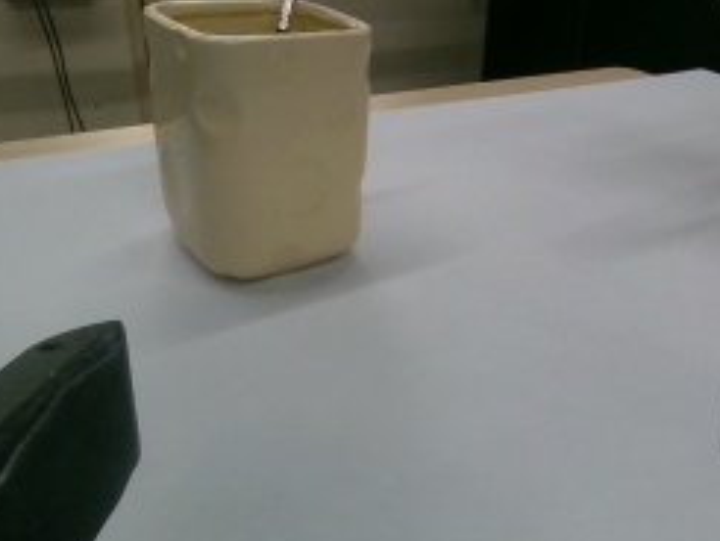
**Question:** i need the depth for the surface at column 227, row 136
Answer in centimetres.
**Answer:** 25.4cm

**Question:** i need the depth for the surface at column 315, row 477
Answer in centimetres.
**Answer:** 20.4cm

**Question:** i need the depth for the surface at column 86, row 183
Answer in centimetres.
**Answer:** 38.2cm

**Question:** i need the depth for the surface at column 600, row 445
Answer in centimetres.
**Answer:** 22.2cm

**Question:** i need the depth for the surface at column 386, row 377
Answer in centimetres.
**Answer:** 24.8cm

